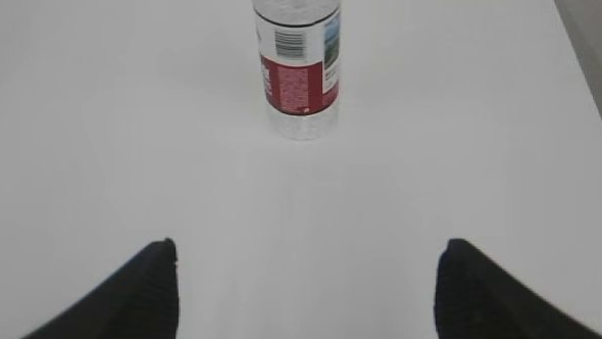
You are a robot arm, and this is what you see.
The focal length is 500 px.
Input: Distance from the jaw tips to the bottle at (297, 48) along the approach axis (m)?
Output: 0.249 meters
